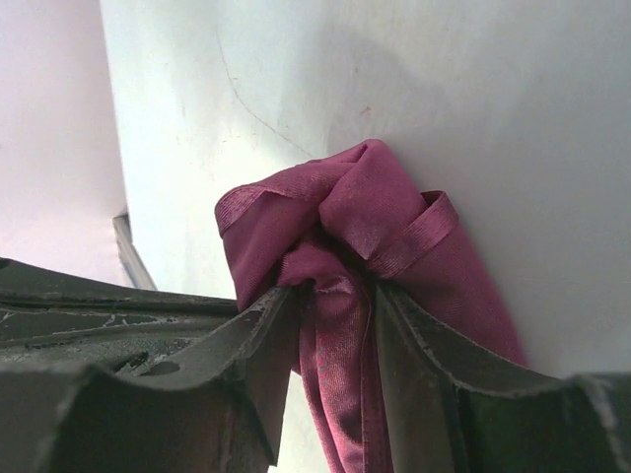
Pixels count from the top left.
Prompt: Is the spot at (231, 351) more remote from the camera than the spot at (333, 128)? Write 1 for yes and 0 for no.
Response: 0

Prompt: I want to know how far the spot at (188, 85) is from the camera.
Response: Around 0.259 m.

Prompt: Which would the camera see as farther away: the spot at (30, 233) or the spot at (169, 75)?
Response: The spot at (30, 233).

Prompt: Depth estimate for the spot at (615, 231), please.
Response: Around 0.084 m.

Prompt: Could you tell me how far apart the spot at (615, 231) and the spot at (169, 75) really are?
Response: Around 0.275 m.

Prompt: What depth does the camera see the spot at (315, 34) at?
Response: Around 0.149 m.

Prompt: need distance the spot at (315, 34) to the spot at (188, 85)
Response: Around 0.136 m.

